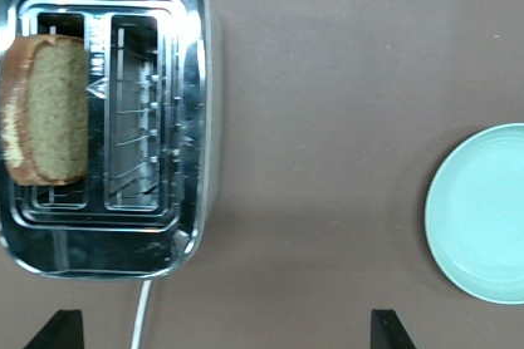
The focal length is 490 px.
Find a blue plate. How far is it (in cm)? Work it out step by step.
Pixel: (515, 205)
Endpoints: (515, 123), (515, 303)
Size in pixels = 303 − 123 = 180 px
Actual size ≈ 20.0 cm
Distance from the camera = focal length × actual size ÷ size in pixels = 490 × 20.0 ÷ 180 = 54.4 cm
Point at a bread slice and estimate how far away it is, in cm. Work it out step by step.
Pixel: (44, 67)
Endpoints: (42, 35), (42, 185)
Size in pixels = 185 − 35 = 150 px
Actual size ≈ 9.9 cm
Distance from the camera = focal length × actual size ÷ size in pixels = 490 × 9.9 ÷ 150 = 32.3 cm
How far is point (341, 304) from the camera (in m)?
0.548
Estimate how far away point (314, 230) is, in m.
0.542
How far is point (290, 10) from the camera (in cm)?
52.5
